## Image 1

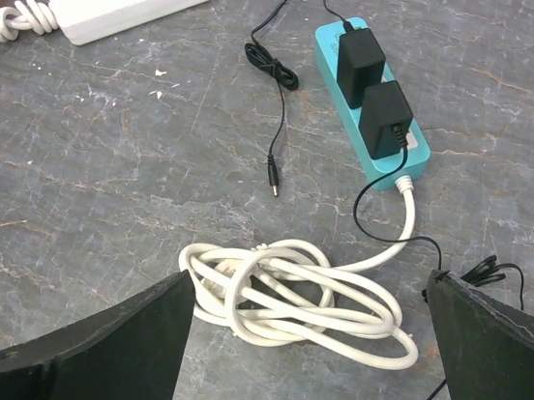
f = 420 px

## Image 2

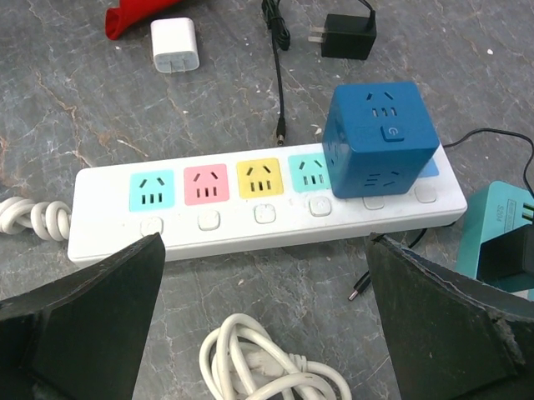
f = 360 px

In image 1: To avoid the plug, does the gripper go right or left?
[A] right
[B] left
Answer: B
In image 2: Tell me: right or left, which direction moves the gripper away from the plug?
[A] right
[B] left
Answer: B
